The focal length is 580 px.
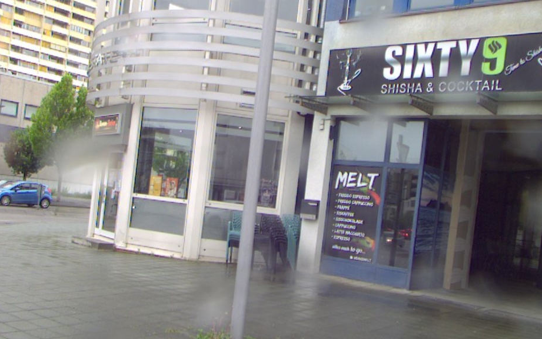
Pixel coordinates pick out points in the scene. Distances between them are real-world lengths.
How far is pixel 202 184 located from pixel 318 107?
2.93 metres

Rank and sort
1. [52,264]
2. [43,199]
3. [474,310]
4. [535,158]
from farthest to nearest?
[43,199]
[535,158]
[52,264]
[474,310]

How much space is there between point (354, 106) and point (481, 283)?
5798 mm

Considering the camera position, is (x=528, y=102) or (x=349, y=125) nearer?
(x=528, y=102)

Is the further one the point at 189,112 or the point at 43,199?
the point at 43,199

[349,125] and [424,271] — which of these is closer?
[424,271]

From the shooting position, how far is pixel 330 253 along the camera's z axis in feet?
38.3

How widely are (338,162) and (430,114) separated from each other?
2.11 meters

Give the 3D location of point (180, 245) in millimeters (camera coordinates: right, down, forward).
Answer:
(-1976, 1576, 12431)

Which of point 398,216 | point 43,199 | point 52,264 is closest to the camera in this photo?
point 52,264

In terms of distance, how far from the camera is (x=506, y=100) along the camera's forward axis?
9889 mm

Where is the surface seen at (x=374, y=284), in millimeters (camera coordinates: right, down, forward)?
(1924, 2082, 10910)

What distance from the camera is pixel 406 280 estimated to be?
34.9 ft

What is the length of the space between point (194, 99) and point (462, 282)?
6.82 m

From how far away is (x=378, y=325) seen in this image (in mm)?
7205

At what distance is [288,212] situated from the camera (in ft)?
41.3

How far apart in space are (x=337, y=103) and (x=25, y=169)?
4712 centimetres

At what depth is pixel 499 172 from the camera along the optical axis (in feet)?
61.9

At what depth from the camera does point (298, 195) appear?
12.8m

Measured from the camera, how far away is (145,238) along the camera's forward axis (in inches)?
502

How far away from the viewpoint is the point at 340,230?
11.6 m

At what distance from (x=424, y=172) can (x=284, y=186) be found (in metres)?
3.08

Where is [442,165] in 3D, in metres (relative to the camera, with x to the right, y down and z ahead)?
(3.27, -0.05, 11.45)
